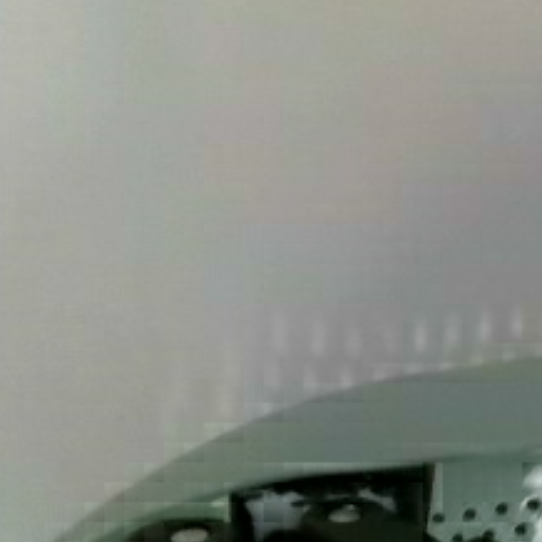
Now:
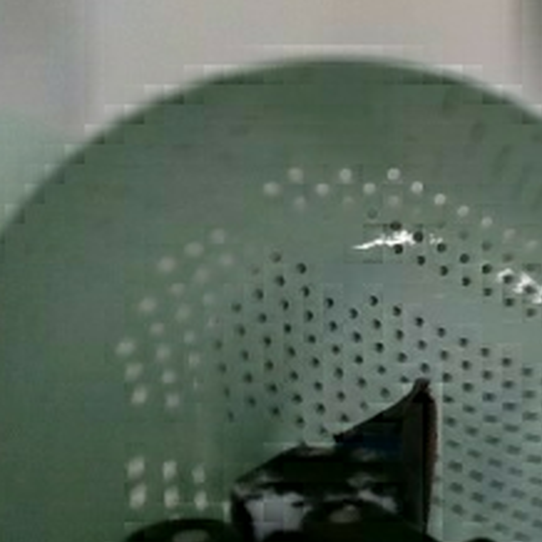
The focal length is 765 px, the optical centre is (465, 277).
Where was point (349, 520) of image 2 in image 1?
on the gripper
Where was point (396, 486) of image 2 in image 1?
on the gripper
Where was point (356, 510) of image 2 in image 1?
on the gripper
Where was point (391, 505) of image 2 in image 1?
on the gripper
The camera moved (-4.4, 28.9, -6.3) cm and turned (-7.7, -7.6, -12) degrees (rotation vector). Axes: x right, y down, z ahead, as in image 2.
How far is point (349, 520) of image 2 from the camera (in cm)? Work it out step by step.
Same point in image 1: it moves with the camera, so can't triangulate
Depth by eye ≈ 9.9 cm
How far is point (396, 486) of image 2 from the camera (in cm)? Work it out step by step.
Same point in image 1: it moves with the camera, so can't triangulate
Depth by eye ≈ 11.3 cm
